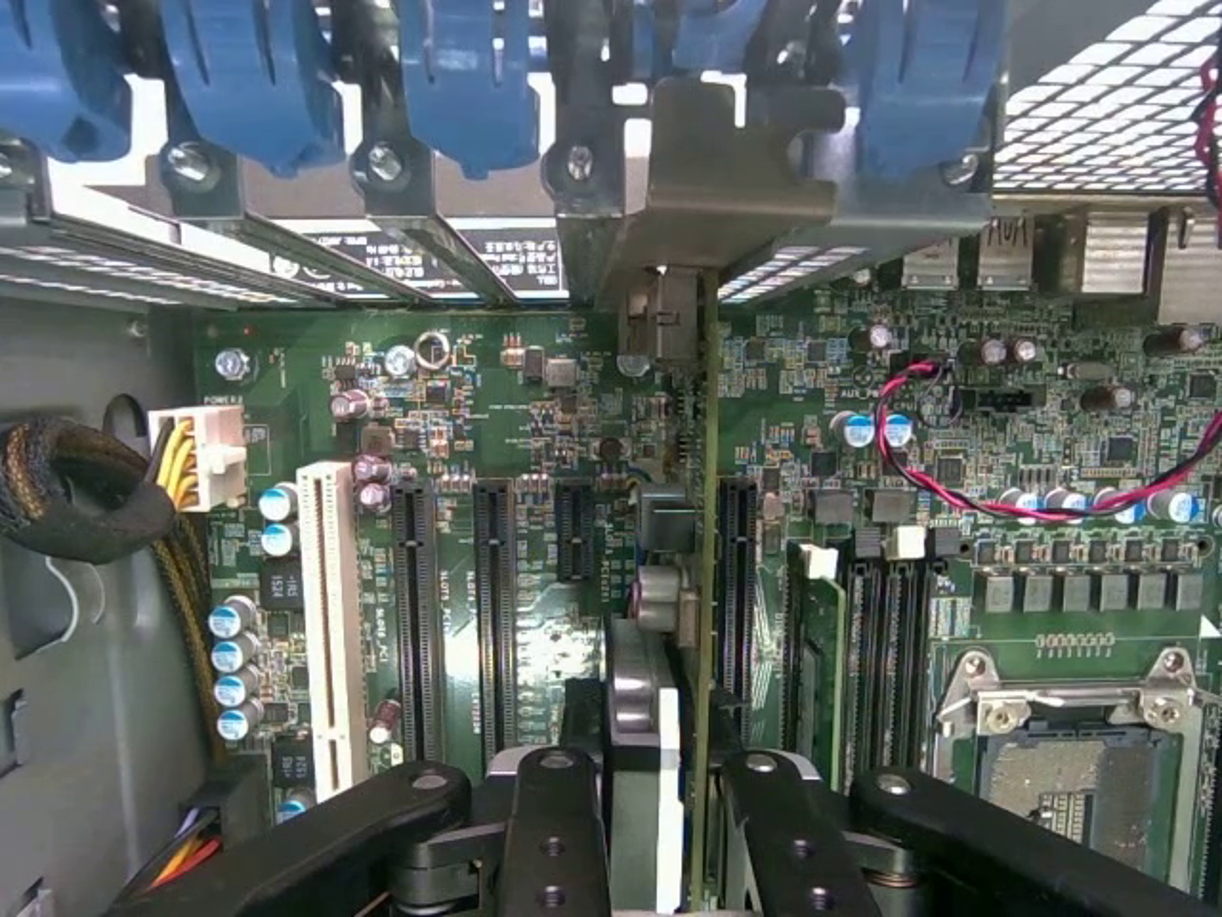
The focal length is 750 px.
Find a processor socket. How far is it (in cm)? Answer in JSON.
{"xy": [1070, 765], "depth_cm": 20.6}
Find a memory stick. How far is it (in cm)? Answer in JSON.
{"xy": [820, 648], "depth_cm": 18.5}
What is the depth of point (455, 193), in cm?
8.1
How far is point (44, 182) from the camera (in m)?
0.079
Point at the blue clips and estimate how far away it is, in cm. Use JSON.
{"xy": [468, 79], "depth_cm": 6.6}
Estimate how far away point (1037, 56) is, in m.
0.086
